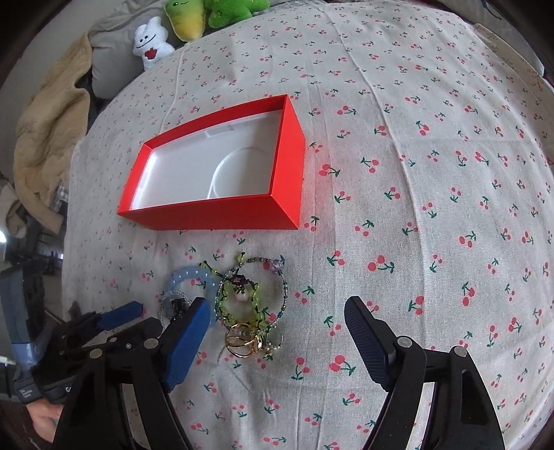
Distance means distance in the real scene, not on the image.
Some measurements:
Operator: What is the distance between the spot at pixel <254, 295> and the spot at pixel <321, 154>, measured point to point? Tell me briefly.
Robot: About 13.1cm, straight-line.
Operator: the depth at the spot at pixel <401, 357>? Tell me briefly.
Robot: About 6.3cm from the camera.
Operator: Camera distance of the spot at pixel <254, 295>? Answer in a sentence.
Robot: The spot at pixel <254, 295> sits about 15.9cm away.
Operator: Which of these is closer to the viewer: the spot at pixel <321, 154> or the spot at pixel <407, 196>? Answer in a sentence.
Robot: That would be the spot at pixel <407, 196>.
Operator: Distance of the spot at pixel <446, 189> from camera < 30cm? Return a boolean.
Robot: True
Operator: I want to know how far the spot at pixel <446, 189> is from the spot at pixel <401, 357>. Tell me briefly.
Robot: Around 14.0cm, point to point.
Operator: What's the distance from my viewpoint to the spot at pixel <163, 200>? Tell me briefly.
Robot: About 17.9cm.
